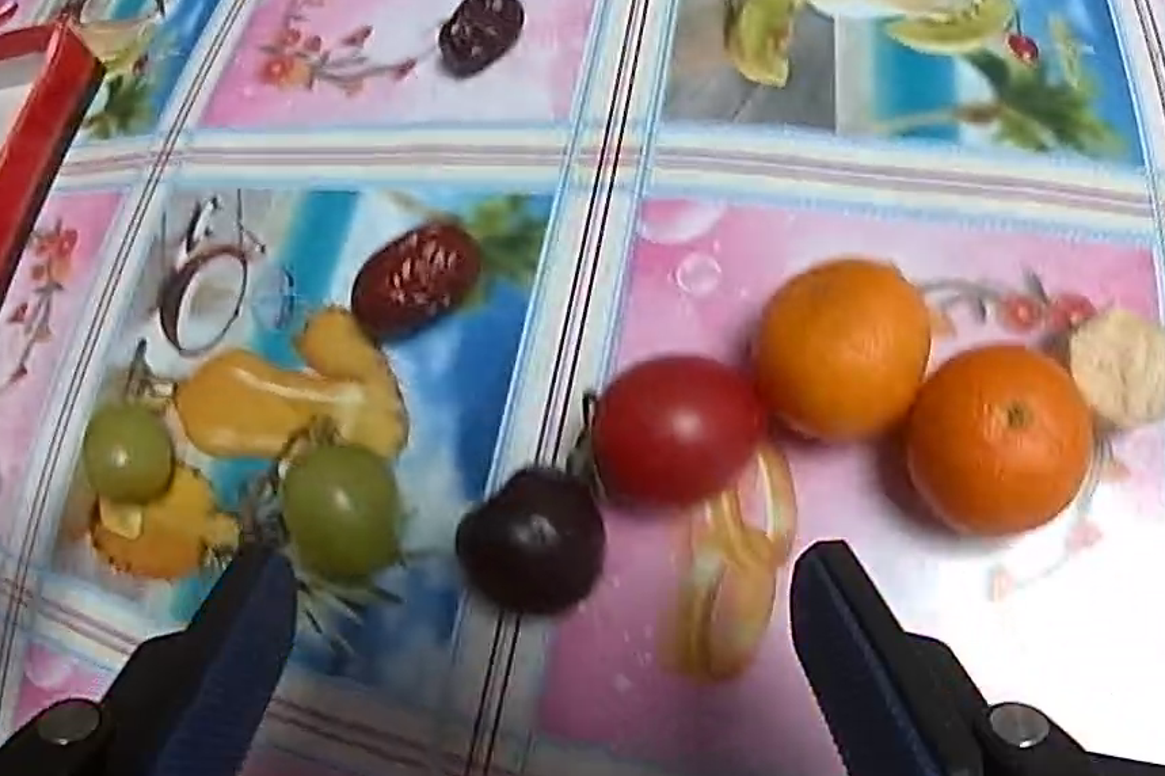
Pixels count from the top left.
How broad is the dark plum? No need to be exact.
0.03 metres.

